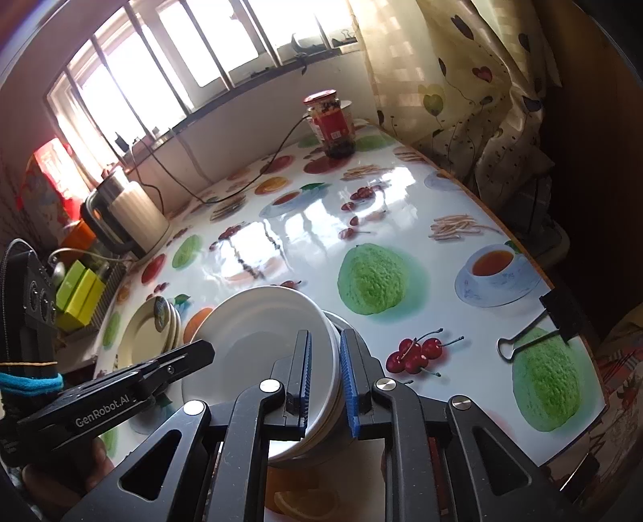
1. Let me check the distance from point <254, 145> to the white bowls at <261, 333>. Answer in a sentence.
The Euclidean distance from point <254, 145> to the white bowls at <261, 333> measures 615mm.
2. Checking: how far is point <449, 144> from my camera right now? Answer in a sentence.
Point <449, 144> is at a depth of 428mm.
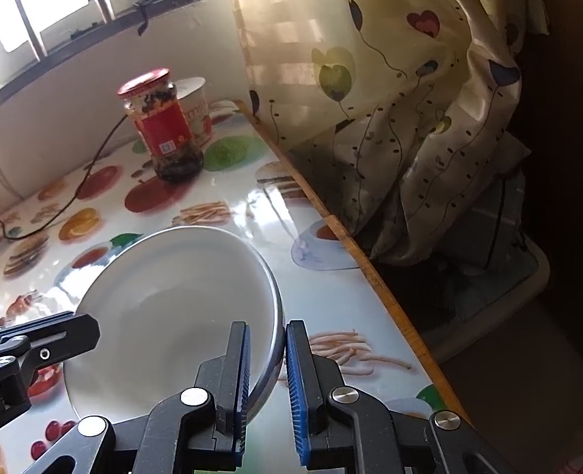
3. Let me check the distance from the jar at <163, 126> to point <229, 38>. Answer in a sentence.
The Euclidean distance from the jar at <163, 126> to point <229, 38> measures 274mm.
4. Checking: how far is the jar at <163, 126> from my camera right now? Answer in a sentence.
The jar at <163, 126> is at a depth of 341mm.
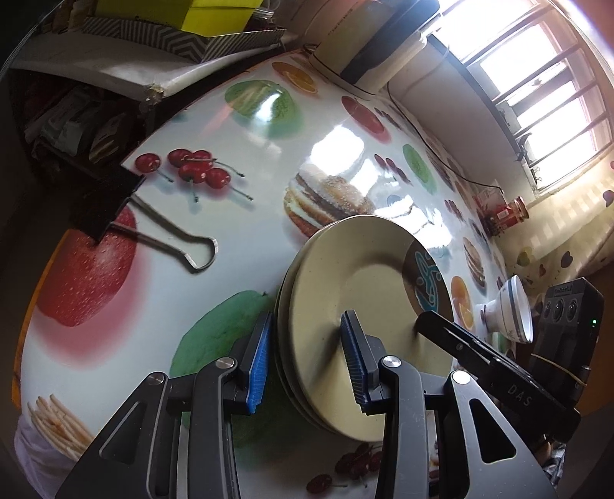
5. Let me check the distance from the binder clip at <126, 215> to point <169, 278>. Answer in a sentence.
The Euclidean distance from the binder clip at <126, 215> to point <169, 278> measures 47mm.
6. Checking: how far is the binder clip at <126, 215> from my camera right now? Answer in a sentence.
The binder clip at <126, 215> is at a depth of 105mm.
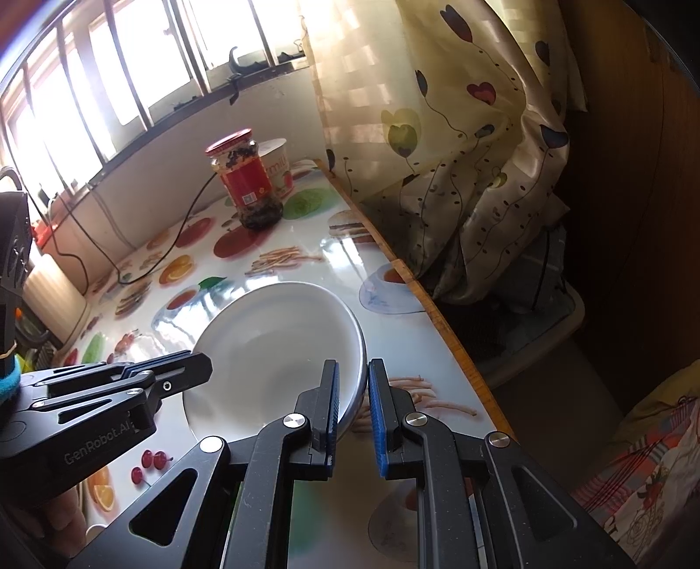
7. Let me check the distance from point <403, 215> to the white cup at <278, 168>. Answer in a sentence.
The Euclidean distance from point <403, 215> to the white cup at <278, 168> measures 213mm.
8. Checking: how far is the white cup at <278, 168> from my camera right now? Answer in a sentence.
The white cup at <278, 168> is at a depth of 367mm.
